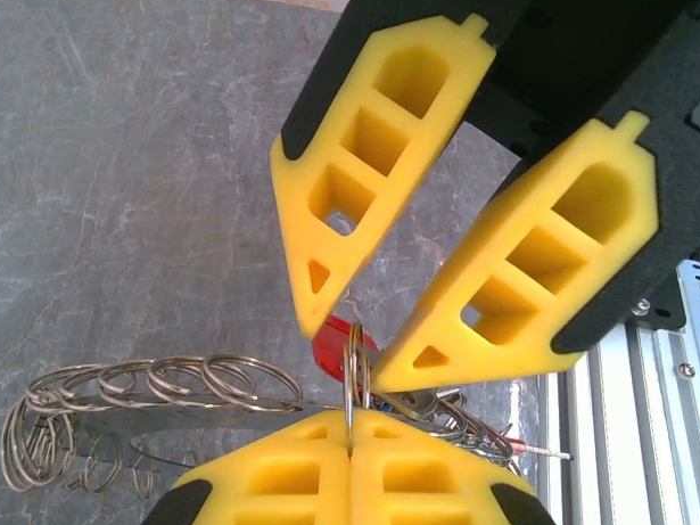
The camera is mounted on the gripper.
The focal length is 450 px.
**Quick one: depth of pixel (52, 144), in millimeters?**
About 396mm.

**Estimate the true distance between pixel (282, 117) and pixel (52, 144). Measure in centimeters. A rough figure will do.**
About 21cm.

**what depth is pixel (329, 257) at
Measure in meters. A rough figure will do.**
About 0.08m.

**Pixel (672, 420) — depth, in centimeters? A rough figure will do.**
About 29cm.

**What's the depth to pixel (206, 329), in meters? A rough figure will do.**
About 0.31m.

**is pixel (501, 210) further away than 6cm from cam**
Yep.

